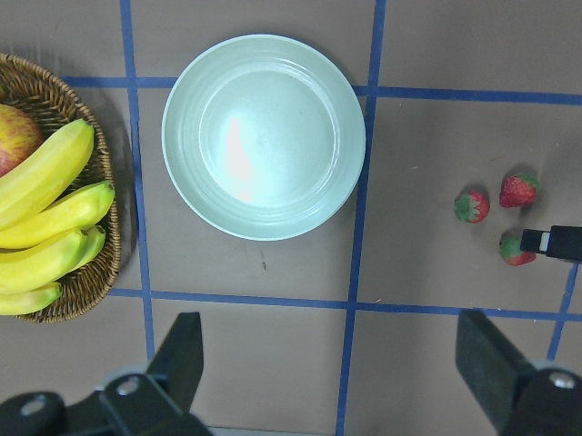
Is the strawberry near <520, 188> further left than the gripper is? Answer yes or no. No.
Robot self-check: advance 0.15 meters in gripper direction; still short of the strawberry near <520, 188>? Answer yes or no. Yes.
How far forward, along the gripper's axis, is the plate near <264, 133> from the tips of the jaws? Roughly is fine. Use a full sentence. Moving straight along its axis, the tool tip reaches the level of the plate near <264, 133> after 28 centimeters.
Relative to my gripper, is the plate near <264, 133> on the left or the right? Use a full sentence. In this image, the plate near <264, 133> sits on the gripper's left.
